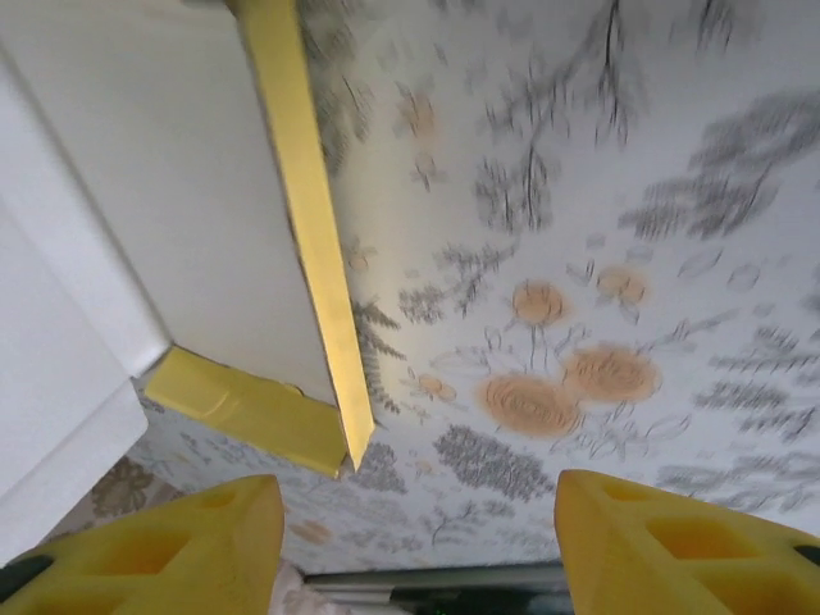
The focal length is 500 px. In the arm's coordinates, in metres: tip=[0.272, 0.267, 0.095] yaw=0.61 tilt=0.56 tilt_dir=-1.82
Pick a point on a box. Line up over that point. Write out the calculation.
Box: at (153, 192)
Where the gripper would land: (538, 243)
Error right in the picture ≈ -0.154 m
Error up in the picture ≈ -0.018 m, ignoring height (the point only appears above the landing spot because of the viewpoint)
Picture right, in the arm's axes = (cos(yaw), sin(yaw)) = (cos(0.61), sin(0.61)) = (0.820, 0.573)
Picture up, in the arm's axes = (-sin(yaw), cos(yaw)) = (-0.573, 0.820)
Move = error right × picture right + error up × picture up = -0.154 × (0.820, 0.573) + (-0.018) × (-0.573, 0.820) = (-0.116, -0.103) m
Goal = tip + move = (0.272, 0.267) + (-0.116, -0.103) = (0.156, 0.164) m
Distance to move = √((-0.116)² + (-0.103)²) = 0.155 m
Lined up to begin with (within 0.02 m)? 0.155 ≥ 0.02, so no
